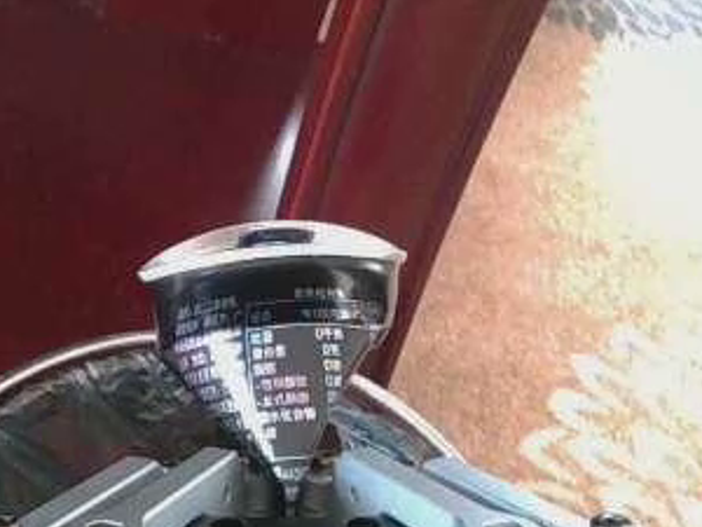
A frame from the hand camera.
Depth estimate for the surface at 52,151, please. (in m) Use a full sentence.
Relative to the camera, the surface at 52,151 sits at a depth of 0.62 m.
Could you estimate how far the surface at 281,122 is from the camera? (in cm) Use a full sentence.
The camera sees the surface at 281,122 at a depth of 71 cm.
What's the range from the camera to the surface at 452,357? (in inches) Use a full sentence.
Seen from the camera, the surface at 452,357 lies at a depth of 27 in.
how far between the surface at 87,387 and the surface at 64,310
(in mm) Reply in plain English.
Straight-line distance, the surface at 87,387 to the surface at 64,310: 247 mm.
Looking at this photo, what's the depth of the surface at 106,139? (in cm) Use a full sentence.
From where the picture was taken, the surface at 106,139 is about 64 cm away.
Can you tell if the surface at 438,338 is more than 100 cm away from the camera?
no
